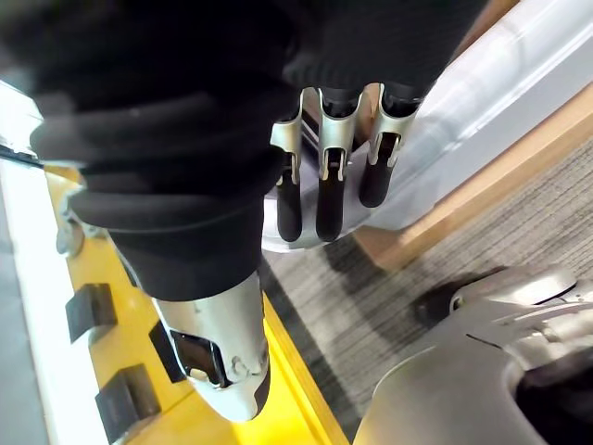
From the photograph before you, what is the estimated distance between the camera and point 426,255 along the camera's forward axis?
57.6cm

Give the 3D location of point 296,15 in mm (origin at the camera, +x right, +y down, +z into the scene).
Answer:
(1, -38, 49)

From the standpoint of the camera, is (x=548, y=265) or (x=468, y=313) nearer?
(x=468, y=313)

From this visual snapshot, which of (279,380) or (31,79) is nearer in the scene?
(31,79)

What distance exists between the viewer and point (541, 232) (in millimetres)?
501

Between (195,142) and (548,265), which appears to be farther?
(548,265)

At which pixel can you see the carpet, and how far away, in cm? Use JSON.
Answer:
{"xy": [372, 306], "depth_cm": 61.2}

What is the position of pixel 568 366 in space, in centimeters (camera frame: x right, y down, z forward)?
(9.8, 4.7, 9.7)

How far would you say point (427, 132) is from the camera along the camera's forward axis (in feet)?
0.448

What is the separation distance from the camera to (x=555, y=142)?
14.69 inches

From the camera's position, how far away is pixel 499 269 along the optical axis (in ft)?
1.706

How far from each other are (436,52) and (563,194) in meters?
0.619

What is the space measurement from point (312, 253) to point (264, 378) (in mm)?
618

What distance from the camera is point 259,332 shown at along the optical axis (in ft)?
0.246

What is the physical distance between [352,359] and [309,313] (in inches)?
5.30

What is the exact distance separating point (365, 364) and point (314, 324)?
13.8cm

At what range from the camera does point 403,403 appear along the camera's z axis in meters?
0.105

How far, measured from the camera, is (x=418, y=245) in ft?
1.590
